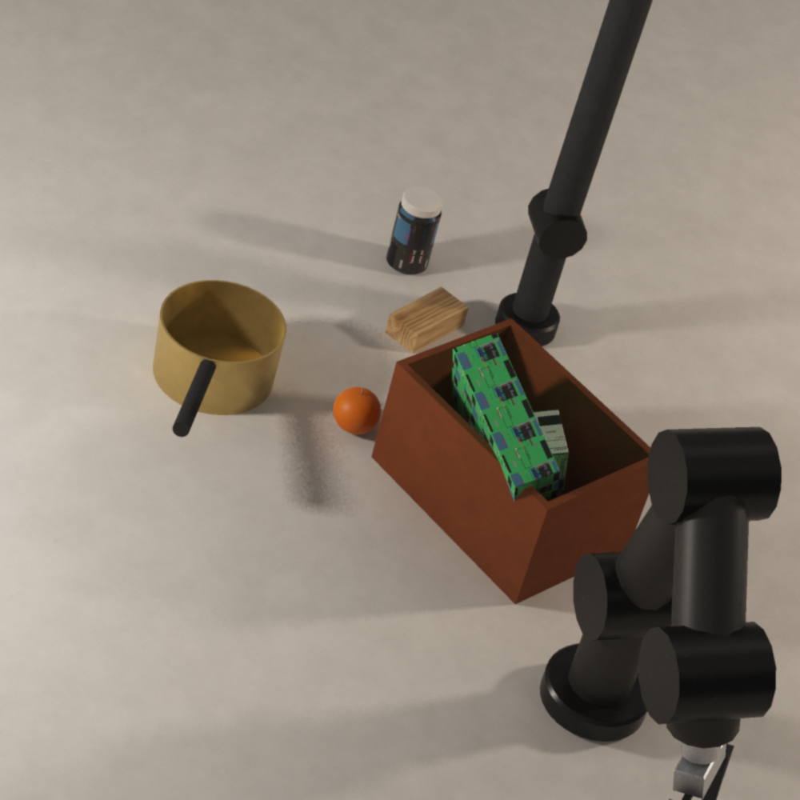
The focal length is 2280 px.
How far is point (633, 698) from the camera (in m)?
2.756
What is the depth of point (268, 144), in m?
3.518
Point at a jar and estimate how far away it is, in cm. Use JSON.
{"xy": [414, 230], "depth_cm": 328.5}
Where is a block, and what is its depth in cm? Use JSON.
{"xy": [426, 319], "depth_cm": 322.0}
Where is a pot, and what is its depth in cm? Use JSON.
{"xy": [217, 349], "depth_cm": 313.0}
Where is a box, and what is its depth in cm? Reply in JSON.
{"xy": [502, 415], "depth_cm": 282.0}
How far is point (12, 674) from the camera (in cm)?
263.7
